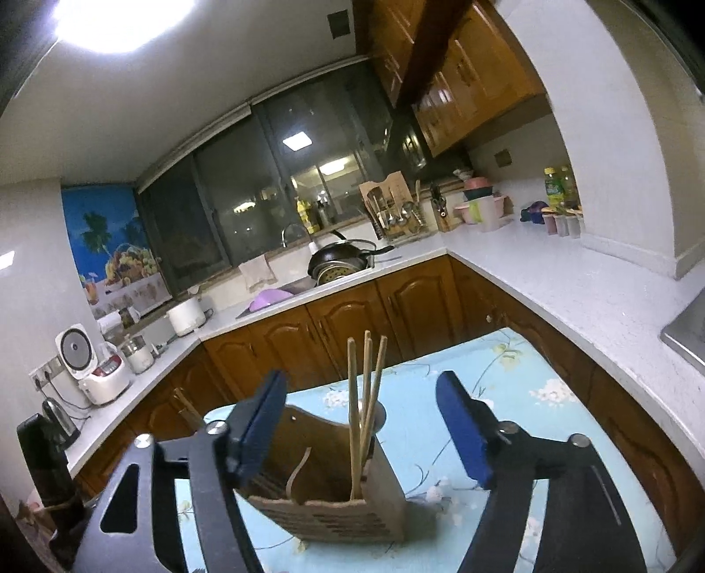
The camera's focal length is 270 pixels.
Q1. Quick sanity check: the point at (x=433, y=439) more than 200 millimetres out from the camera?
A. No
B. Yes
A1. B

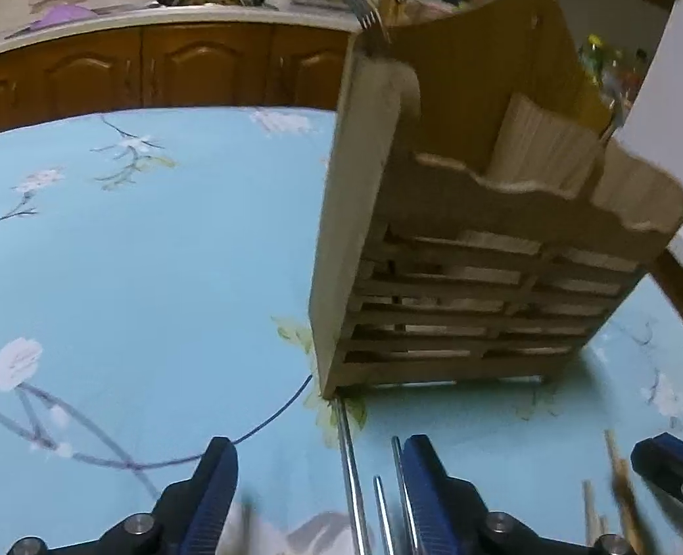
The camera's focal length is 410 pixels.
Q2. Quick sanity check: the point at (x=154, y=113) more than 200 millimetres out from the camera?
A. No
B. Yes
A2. B

